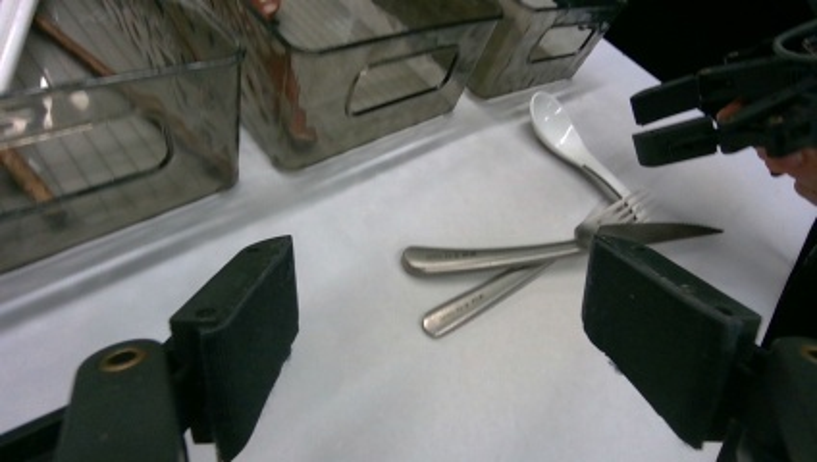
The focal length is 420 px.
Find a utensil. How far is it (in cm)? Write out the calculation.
Position in the image: (553, 129)
Edges: (532, 98), (609, 197)
Size in the image = √((609 − 532)² + (197 − 98)²) = 125 px
Actual size ≈ 9.6 cm
Distance = focal length × actual size ÷ size in the image = 420 × 9.6 ÷ 125 = 32.3 cm
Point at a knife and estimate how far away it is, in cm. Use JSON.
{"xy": [426, 260], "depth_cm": 21.9}
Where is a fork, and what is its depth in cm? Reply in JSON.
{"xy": [446, 316], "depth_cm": 20.7}
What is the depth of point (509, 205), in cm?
27.5
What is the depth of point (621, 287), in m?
0.086
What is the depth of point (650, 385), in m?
0.080
